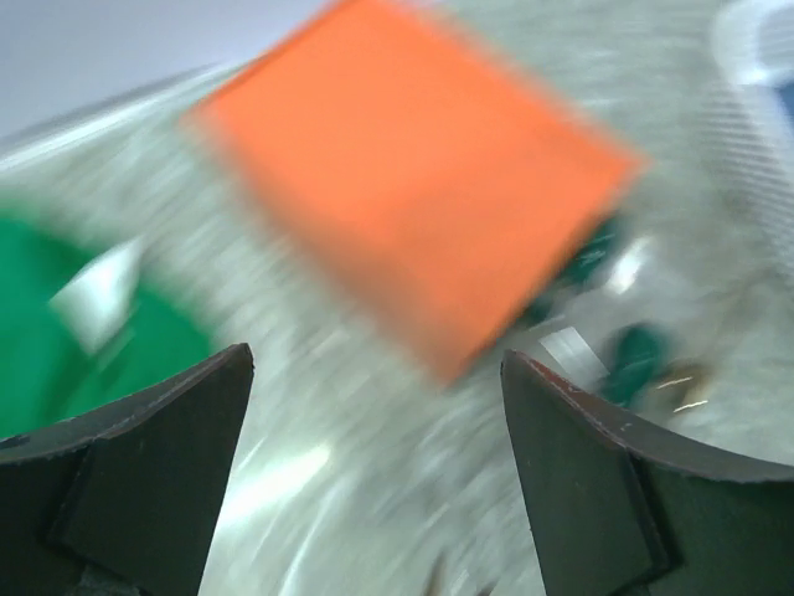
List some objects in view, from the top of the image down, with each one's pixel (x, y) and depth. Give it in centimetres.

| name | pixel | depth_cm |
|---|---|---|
| white plastic basket | [751, 122] | 41.9 |
| orange square cloth | [443, 186] | 29.2 |
| green cloth | [47, 378] | 33.5 |

